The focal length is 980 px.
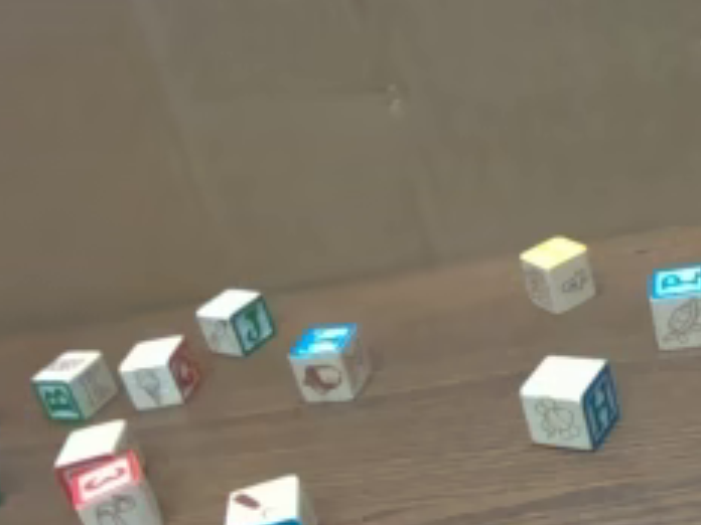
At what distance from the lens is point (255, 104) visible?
64.8 centimetres

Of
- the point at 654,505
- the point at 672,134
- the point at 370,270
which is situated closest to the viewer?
the point at 654,505

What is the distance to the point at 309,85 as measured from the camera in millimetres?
632

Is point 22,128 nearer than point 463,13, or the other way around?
point 463,13

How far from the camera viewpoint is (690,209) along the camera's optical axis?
59.4cm

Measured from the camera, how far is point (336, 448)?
488mm

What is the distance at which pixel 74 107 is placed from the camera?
0.69 meters

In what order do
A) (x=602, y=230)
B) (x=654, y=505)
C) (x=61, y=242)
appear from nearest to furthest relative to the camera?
(x=654, y=505) < (x=602, y=230) < (x=61, y=242)

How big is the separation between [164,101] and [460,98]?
196mm

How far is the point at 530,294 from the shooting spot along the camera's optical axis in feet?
1.89

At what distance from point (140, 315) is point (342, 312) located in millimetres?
179

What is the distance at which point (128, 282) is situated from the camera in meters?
0.74

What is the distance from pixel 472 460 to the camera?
0.44 m

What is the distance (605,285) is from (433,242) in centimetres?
13.6

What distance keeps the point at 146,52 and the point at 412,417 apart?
12.23 inches

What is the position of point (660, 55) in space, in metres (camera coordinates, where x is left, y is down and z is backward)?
(-0.183, -0.122, -0.560)

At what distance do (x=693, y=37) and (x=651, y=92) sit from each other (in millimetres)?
40

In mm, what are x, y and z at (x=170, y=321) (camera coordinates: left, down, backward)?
(122, 42, -713)

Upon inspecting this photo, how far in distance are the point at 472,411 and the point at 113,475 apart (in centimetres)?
17.0

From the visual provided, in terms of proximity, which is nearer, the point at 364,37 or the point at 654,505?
the point at 654,505

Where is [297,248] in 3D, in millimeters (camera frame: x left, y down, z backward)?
(33, -9, -687)

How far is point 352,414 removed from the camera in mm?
514
